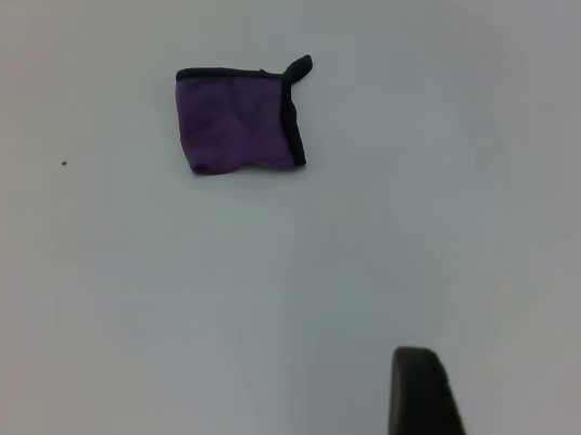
[request] Less than 740 millimetres between the lens and the spot at (564, 218)? Reply YES or NO.
[reply] YES
[request] Which one is less deep in the scene, the spot at (538, 263) or the spot at (481, 20)?
[reply] The spot at (538, 263)
[request] Is the spot at (506, 266) at a shallower depth than the spot at (214, 55)? Reply YES or NO.
[reply] YES
[request] What's the camera's distance to the spot at (144, 371)? In mm, please.
[reply] 485 millimetres
[request] I want to know how far the spot at (268, 416) is from the camera. In mm, please.
[reply] 470 millimetres
